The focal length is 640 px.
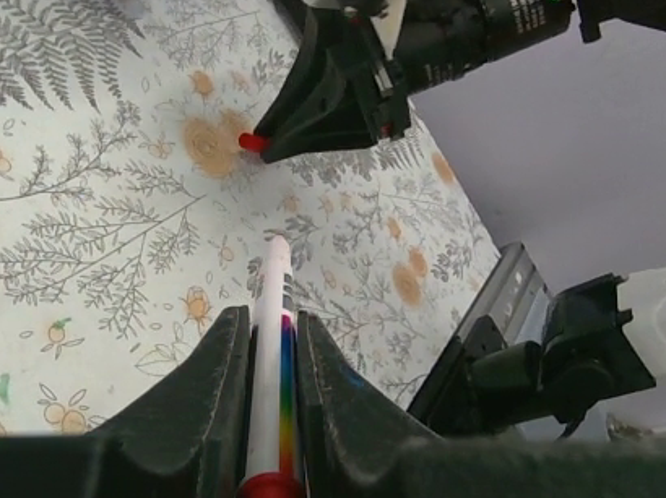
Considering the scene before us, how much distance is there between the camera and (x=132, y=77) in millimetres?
391

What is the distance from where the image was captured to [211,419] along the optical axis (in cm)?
8.3

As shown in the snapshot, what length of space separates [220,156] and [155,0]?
0.124 metres

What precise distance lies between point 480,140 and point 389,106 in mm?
415

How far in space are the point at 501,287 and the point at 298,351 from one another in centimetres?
62.2

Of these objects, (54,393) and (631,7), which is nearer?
(54,393)

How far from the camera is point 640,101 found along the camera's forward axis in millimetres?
696

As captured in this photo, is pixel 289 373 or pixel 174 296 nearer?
pixel 289 373

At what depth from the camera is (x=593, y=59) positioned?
0.698 m

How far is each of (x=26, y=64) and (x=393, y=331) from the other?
1.061 feet

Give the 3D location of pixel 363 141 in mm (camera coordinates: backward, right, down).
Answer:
(-437, 20, -73)

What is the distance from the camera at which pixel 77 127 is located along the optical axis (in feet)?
1.117

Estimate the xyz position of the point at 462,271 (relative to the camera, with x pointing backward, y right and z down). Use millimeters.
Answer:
(-653, 128, 23)

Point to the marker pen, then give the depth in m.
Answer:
(275, 279), 0.169 m

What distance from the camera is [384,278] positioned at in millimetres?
531

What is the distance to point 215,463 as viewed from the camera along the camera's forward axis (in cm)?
6.8

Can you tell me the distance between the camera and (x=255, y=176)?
0.450 m

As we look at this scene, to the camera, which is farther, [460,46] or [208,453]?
[460,46]
